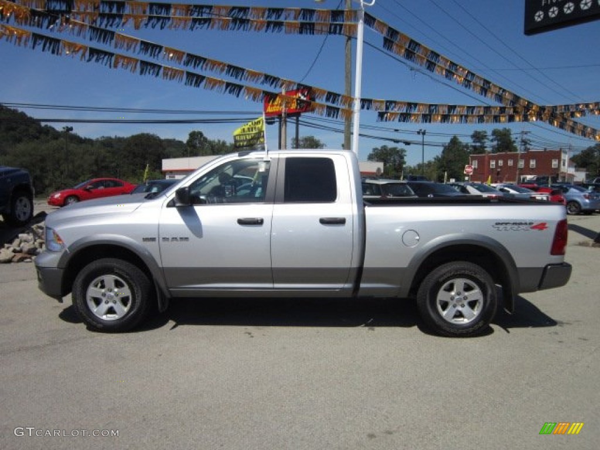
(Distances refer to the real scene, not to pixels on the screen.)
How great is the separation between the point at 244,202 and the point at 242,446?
246 cm

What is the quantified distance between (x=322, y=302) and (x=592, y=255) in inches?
302

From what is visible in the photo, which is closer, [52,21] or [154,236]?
[154,236]

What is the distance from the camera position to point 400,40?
11836 mm

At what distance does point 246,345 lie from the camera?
4523 millimetres

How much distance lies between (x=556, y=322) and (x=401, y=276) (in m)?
2.24

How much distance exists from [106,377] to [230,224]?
69.3 inches

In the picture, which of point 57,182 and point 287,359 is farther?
point 57,182

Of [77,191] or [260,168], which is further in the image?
[77,191]

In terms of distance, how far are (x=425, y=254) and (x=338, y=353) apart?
4.35 feet

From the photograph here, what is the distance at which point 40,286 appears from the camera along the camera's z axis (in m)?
4.80

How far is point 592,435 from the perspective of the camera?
9.86ft

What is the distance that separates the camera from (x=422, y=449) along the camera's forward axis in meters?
2.86

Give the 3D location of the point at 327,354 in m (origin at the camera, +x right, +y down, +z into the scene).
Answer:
(0.26, 1.24, 4.32)

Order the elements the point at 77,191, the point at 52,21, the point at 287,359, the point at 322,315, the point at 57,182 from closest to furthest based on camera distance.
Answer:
the point at 287,359 → the point at 322,315 → the point at 52,21 → the point at 77,191 → the point at 57,182

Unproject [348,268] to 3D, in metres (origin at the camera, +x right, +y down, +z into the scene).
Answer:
(0.50, 0.44, 4.61)

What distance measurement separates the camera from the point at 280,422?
3.13m

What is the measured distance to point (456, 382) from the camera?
3.75m

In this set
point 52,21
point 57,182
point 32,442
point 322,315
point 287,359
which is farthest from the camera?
point 57,182

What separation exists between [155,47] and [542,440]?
9258 mm

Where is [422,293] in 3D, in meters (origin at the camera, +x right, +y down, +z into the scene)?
(1.28, 0.72, 4.73)

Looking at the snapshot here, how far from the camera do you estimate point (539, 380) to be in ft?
12.5

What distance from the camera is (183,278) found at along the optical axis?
4.68m
